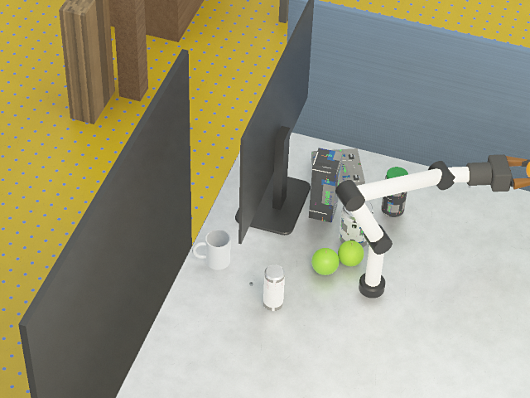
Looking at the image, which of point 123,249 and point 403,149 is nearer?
point 123,249

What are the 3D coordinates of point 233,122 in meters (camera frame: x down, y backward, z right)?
(-0.299, -5.170, -0.121)

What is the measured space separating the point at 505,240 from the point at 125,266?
1.09m

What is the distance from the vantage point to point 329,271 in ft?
11.69

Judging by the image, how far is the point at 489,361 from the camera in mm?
3411

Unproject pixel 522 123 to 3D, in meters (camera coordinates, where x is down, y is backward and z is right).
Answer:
(-0.237, -4.139, 0.807)

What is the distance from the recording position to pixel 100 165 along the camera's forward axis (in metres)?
4.98

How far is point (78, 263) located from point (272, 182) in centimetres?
67.5

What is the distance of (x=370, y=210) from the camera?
359.5 centimetres

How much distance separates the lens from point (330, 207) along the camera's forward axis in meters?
3.69

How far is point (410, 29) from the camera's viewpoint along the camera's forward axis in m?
4.03

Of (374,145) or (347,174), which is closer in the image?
(347,174)

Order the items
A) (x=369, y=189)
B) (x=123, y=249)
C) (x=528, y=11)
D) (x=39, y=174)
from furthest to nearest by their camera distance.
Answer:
(x=528, y=11)
(x=39, y=174)
(x=123, y=249)
(x=369, y=189)

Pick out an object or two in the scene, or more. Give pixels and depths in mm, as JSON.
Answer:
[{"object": "mug", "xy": [215, 249], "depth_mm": 3544}, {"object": "can", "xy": [273, 288], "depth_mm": 3433}]

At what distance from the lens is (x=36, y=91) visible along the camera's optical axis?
5262 millimetres

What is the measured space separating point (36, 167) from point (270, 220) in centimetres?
153.2

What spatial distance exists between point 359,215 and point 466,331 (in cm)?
46.6

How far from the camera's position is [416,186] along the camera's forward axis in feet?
11.17
